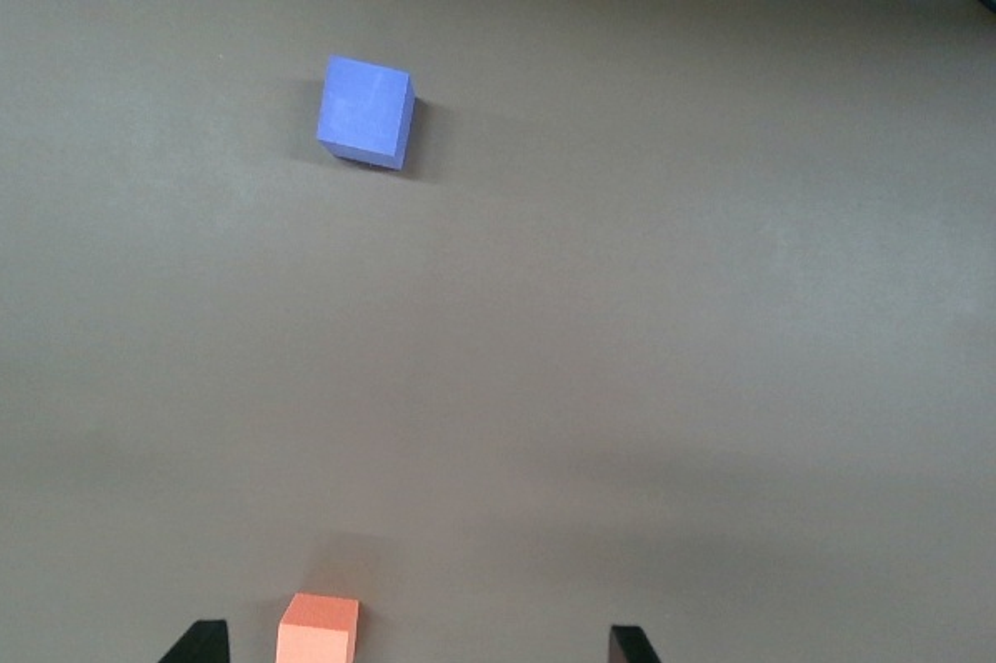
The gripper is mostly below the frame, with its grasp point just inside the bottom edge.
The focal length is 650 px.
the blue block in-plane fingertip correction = left by 58mm, up by 246mm
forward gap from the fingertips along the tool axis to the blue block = 340mm
